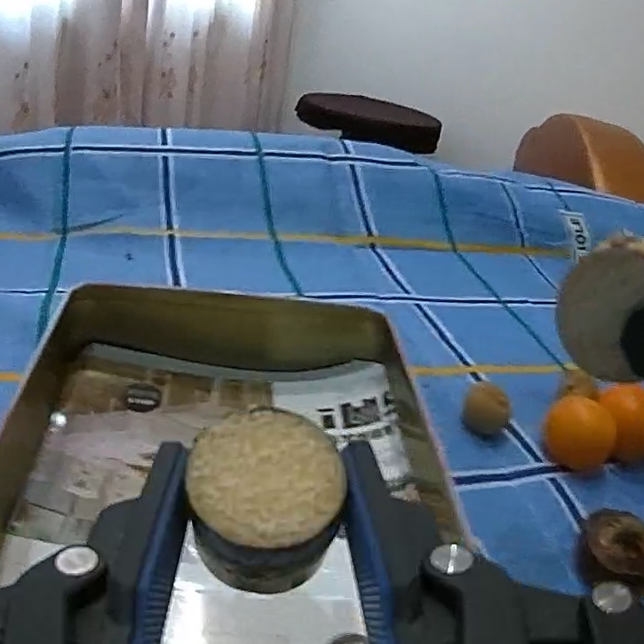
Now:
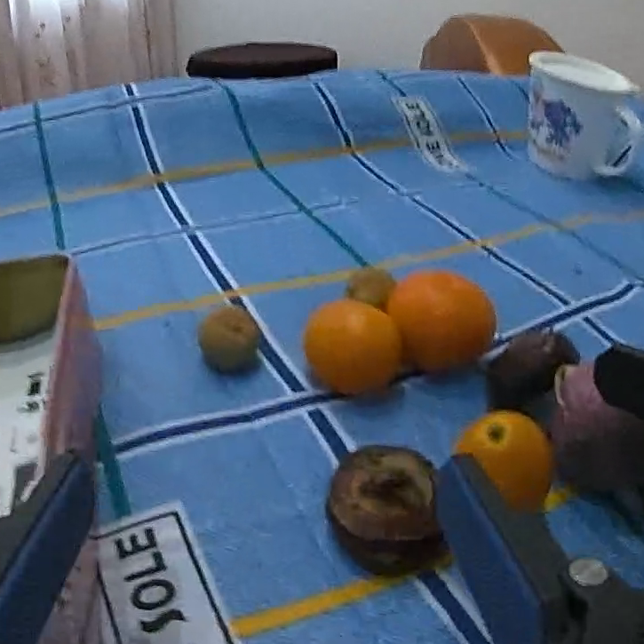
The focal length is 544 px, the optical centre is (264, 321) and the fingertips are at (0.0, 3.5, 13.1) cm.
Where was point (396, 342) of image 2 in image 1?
[614, 434]
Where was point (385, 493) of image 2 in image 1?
[629, 542]
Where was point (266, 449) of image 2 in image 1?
[524, 503]
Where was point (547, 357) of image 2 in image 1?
out of view
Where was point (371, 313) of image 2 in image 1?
[595, 407]
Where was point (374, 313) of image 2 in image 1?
[597, 407]
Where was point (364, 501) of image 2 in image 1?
[615, 546]
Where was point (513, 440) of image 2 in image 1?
out of view
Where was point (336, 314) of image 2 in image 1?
[570, 404]
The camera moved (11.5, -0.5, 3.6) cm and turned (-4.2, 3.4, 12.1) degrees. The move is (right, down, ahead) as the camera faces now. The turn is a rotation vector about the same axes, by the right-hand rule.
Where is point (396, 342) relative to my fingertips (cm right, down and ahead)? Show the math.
Match in image 1: (614, 434)
Lens distortion: too large to triangulate
Depth by eye ≈ 20.1 cm
Right of the camera = (x − centre x) × depth / focal length = (396 − 264) × 20.1 / 544 = 4.9 cm
Down from the camera = (y − centre y) × depth / focal length = (342 − 321) × 20.1 / 544 = 0.8 cm
From the fingertips = (right, down, depth) − fingertips = (4.9, 0.8, 20.1) − (0.0, 3.5, 13.1) = (4.9, -2.7, 7.0) cm
Would the fingertips close on that exact spot? no
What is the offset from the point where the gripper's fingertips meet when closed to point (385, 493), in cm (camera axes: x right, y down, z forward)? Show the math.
Match in image 1: (629, 542)
Lens distortion: too large to triangulate
Depth by eye ≈ 14.6 cm
Right of the camera ≈ 3.4 cm
Down from the camera ≈ 4.9 cm
From the fingertips = (right, down, depth) − fingertips = (3.4, 4.9, 14.6) − (0.0, 3.5, 13.1) = (3.4, 1.4, 1.5) cm
Would the fingertips close on that exact spot? maybe
